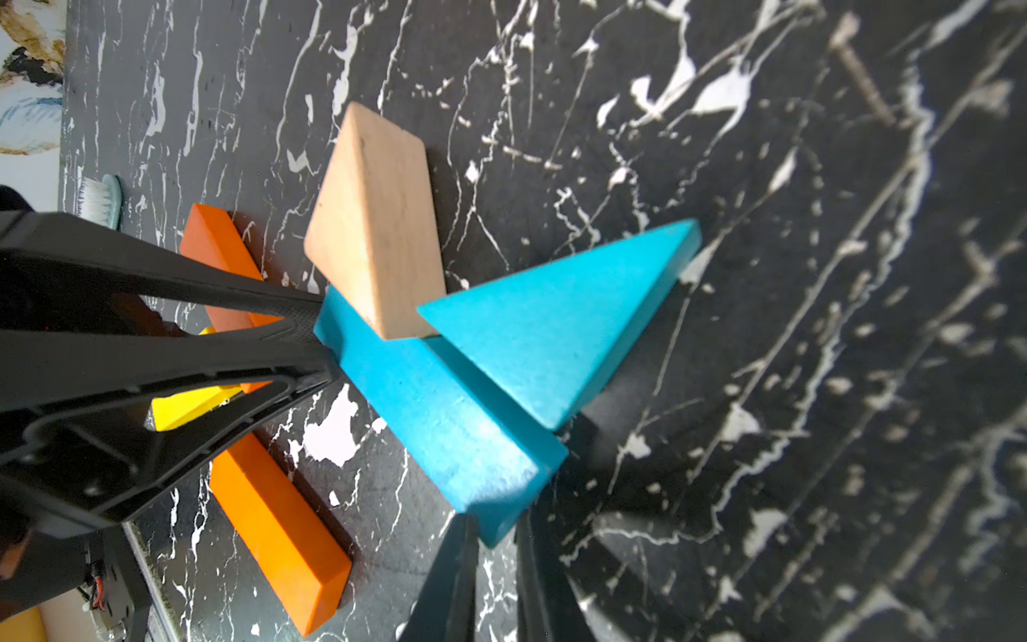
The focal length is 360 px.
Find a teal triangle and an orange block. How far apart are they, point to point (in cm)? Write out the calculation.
Teal triangle: pixel (547, 326), depth ≈ 6.5 cm
Orange block: pixel (305, 563), depth ≈ 13.6 cm
Difference across the image ≈ 11.7 cm
Depth difference = 13.6 − 6.5 = 7.1 cm
Total distance = √(difference across the image² + depth difference²) = √(11.7² + 7.1²) = 13.7 cm
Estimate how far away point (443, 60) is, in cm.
11.1
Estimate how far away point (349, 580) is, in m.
0.14
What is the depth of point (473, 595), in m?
0.08
